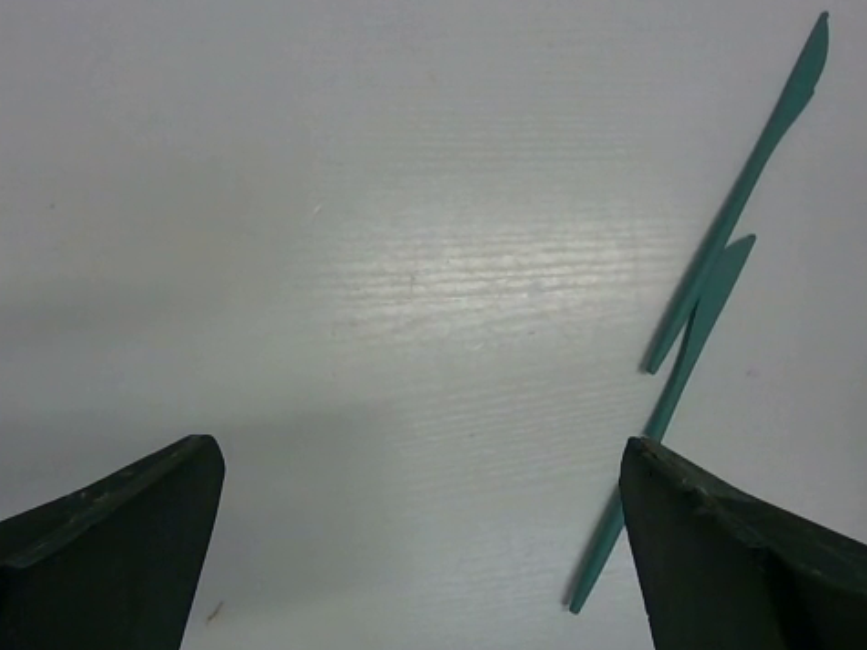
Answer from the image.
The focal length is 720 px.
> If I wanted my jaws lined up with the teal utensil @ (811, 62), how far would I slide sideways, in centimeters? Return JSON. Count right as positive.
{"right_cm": 17.6}
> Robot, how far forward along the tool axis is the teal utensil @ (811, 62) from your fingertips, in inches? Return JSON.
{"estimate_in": 9.3}
